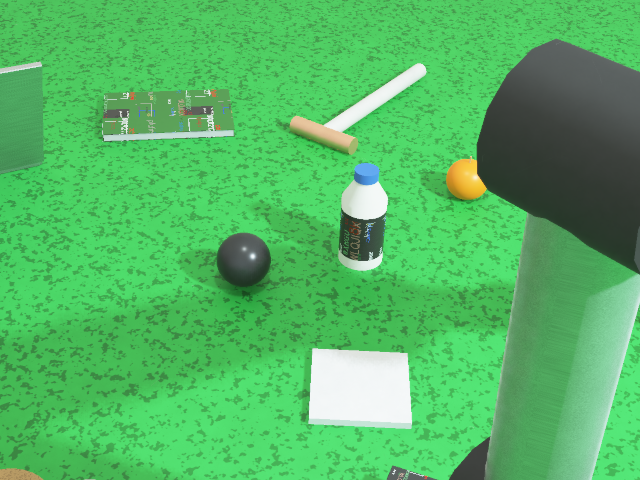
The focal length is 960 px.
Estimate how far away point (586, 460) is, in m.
0.648
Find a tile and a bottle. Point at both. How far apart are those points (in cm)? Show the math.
Tile: pixel (360, 389), depth: about 103.1 cm
Bottle: pixel (363, 220), depth: about 117.1 cm
Difference in the image plane: about 18.5 cm
Depth difference = 117.1 - 103.1 = 14.0 cm
Total distance = sqrt(difference in the image plane^2 + depth difference^2) = sqrt(18.5^2 + 14.0^2) = 23.2 cm
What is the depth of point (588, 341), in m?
0.572
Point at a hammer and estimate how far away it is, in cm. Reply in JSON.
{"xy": [354, 114], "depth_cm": 150.6}
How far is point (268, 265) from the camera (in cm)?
116.0
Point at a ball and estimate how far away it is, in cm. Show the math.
Location: (243, 259)
Edge pixels: (216, 259), (270, 259)
Span in pixels = 270 - 216 = 54 px
True span: about 6.5 cm
Depth = focal length * true span / span in pixels = 960 * 6.5 / 54 = 115.6 cm
